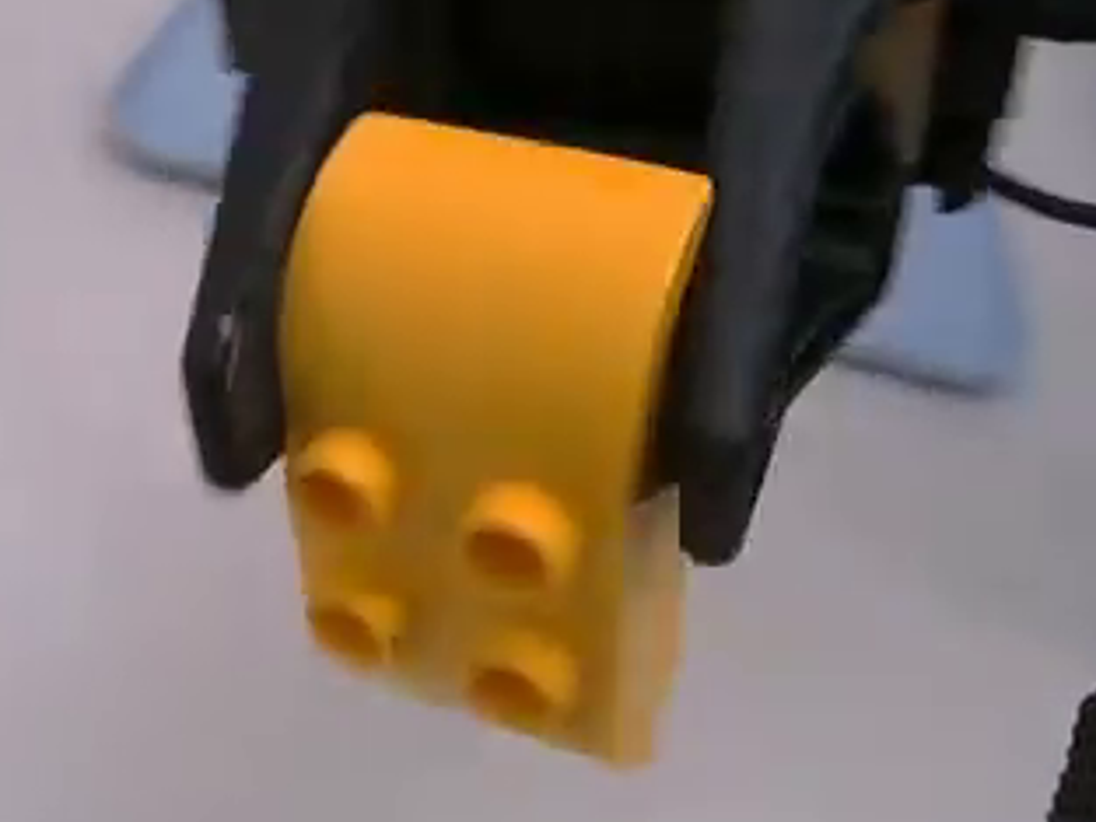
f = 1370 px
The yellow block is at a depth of 0.103 meters.
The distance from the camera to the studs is 0.103 meters.
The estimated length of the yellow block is 0.048 meters.
